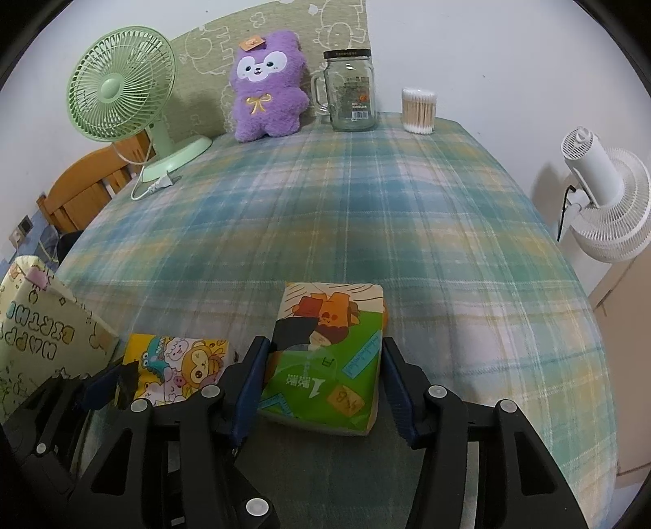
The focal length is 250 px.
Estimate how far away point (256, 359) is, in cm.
9.5
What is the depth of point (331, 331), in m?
0.109
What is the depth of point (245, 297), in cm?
16.0
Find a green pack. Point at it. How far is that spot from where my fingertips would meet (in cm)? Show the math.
Where the fingertips would meet: at (325, 349), depth: about 12.9 cm
Green pack: at (324, 364), depth: about 9.9 cm
Forward = object depth - fingertip depth = 9.9 - 12.9 = -3.0 cm
Right of the fingertips: about -0.1 cm
Down from the fingertips: about -0.2 cm
Total distance = sqrt(forward^2 + right^2 + down^2) = sqrt((-3.0)^2 + (-0.1)^2 + (-0.2)^2) = 3.0 cm
